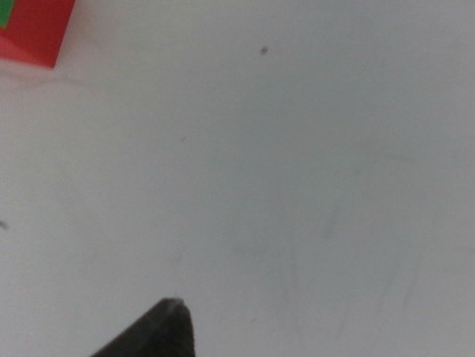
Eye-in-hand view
* **the red cube seen at x=27, y=42 forward offset from the jaw tips along the gripper's pointing direction:** 9.7 in.
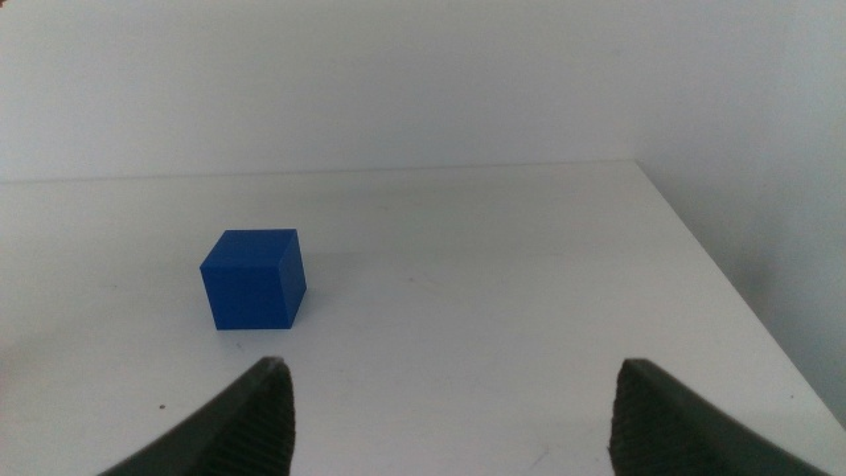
* **the blue cube seen at x=251, y=269 forward offset from the jaw tips along the gripper's pointing direction:** 10.1 in.
